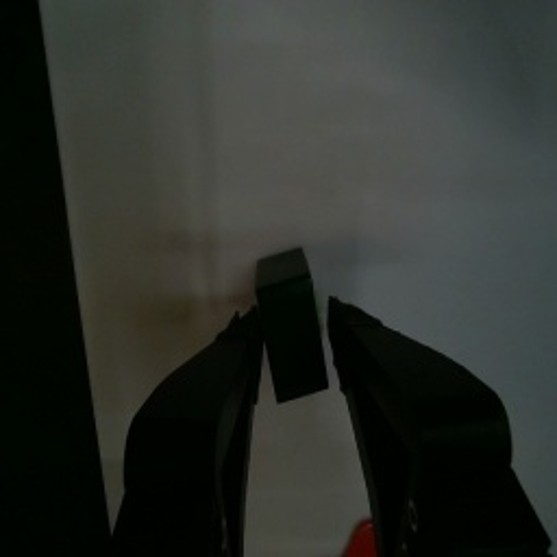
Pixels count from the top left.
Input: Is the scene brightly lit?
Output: No, the scene is very dim.
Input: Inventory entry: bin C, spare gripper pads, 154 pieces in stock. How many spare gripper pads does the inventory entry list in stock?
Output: 154 pieces
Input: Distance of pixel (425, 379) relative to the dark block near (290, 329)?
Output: It comes to 5.2 cm.
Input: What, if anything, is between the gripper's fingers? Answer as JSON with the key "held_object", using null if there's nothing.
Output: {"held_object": "dark rectangular block"}
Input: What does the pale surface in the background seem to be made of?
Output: It looks like a smooth, slightly shiny material, but the photo is too dark to tell which.
